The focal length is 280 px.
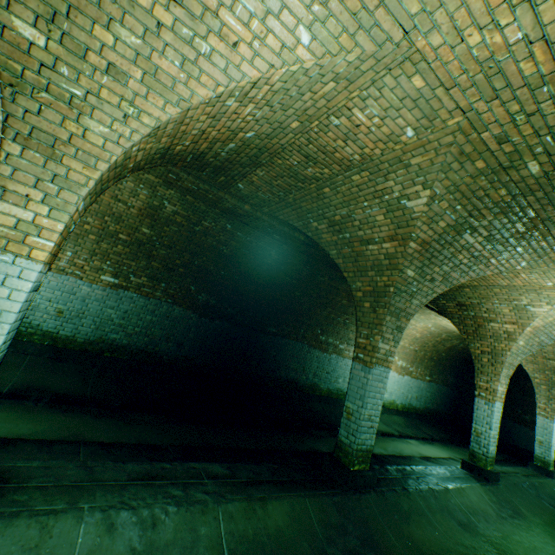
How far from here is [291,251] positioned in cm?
805

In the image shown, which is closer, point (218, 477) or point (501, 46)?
point (501, 46)

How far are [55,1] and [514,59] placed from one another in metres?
3.35

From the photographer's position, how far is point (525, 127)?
2.51m

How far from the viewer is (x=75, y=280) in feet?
21.4

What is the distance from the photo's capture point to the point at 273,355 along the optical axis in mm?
9438

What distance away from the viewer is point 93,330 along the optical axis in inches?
265

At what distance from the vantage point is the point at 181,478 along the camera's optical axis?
10.6ft

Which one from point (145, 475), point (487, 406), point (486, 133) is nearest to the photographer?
point (486, 133)

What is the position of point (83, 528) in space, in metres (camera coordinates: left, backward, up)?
(1.58, -2.26, -2.05)

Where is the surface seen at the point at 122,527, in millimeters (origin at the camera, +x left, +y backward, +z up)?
(1336, -2395, -2159)

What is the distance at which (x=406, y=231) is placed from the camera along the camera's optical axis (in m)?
4.08

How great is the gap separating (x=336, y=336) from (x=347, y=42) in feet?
32.0

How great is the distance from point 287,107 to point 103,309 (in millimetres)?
6375

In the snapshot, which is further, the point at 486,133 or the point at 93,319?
the point at 93,319

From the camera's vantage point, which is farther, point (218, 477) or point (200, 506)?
point (218, 477)

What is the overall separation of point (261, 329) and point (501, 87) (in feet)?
26.3

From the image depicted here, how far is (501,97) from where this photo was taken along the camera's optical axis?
232 cm

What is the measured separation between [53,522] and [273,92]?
13.8ft

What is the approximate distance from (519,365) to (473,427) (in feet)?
34.0

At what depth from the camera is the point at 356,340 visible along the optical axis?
5055 mm

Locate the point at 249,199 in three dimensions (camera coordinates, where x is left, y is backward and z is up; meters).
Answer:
(0.58, -5.76, 1.63)

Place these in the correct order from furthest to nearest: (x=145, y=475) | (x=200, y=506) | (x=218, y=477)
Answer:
1. (x=218, y=477)
2. (x=145, y=475)
3. (x=200, y=506)
